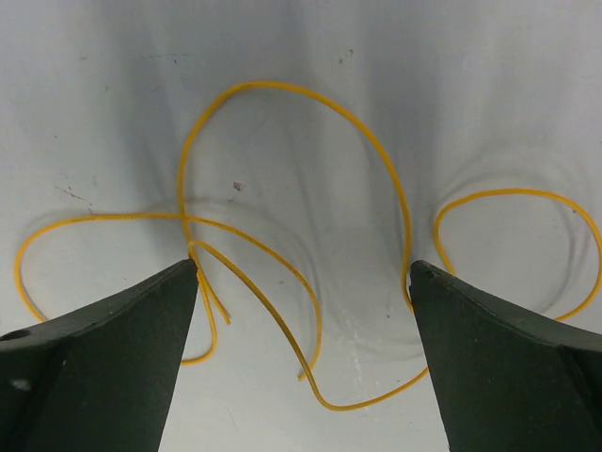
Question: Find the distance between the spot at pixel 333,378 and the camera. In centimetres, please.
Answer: 18.7

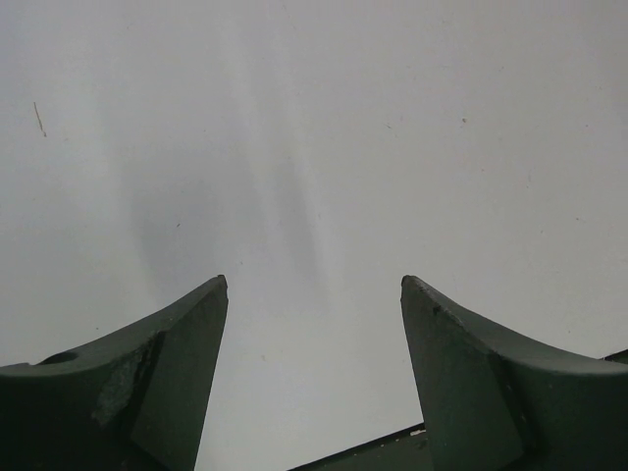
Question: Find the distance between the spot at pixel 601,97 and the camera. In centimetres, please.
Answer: 36.1

